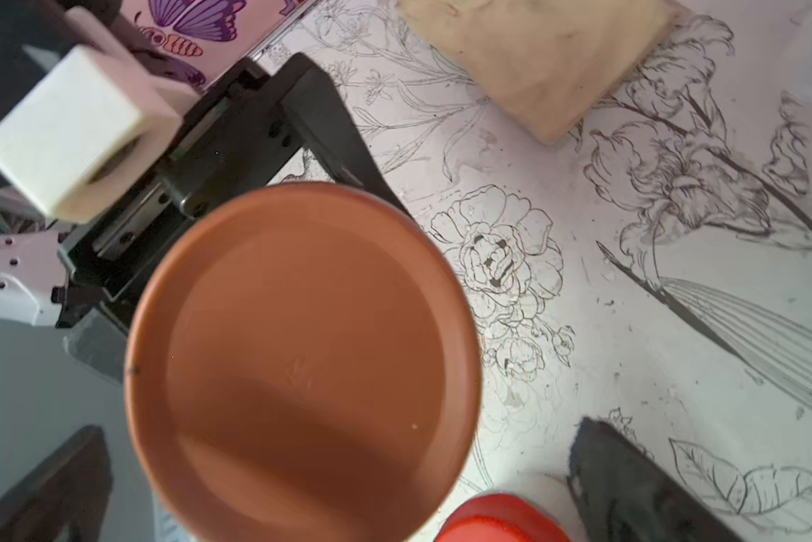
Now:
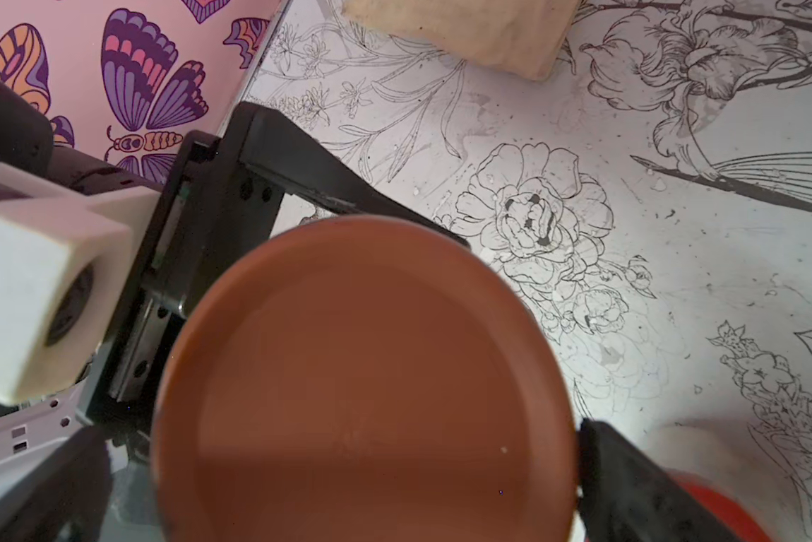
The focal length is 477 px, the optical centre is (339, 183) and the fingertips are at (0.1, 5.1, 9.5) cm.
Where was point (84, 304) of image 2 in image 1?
[118, 163]
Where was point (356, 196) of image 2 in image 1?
[365, 177]
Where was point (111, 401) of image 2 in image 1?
[92, 254]
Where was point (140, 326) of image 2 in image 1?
[140, 202]
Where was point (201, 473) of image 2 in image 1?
[171, 347]
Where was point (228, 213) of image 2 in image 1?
[252, 142]
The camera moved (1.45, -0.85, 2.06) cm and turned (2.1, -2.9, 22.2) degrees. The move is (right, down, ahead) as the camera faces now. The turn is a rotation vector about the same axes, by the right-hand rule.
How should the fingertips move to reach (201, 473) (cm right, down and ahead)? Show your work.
Same point in image 1: (171, 347)
Lens distortion: small, but non-square pixels can throw off triangulation
Depth by eye ≈ 9.0 cm
Right of the camera ≈ -2.6 cm
Down from the camera ≈ 5.1 cm
Offset = (right, down, depth) - fingertips = (-2.6, 5.1, 9.0) - (0.1, 5.1, 9.5) = (-2.7, 0.0, -0.5) cm
Would closing now pinch that exact spot? maybe
